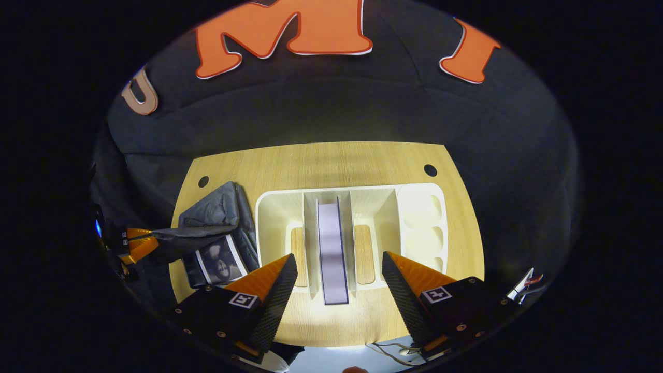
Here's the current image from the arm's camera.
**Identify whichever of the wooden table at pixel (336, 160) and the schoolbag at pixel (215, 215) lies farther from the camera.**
My answer is the wooden table.

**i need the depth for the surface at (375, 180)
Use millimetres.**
Depth: 483 mm.

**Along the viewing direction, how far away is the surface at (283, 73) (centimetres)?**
23.6 cm, roughly.

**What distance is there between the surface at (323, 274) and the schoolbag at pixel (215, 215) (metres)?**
roughly 0.375 m

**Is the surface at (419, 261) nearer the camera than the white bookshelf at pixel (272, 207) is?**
yes

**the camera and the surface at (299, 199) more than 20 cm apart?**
yes

